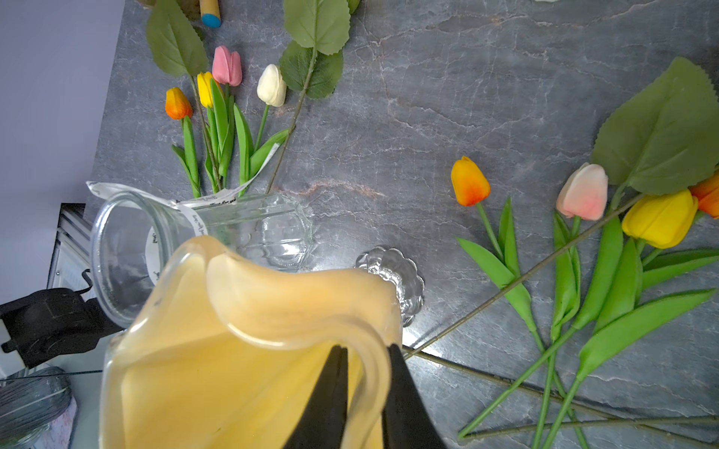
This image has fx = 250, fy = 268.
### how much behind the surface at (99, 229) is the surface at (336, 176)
0.127 metres

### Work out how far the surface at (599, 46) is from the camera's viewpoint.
0.227 metres

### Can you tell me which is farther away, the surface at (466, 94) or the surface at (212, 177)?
The surface at (212, 177)

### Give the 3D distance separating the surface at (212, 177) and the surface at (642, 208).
0.485 metres

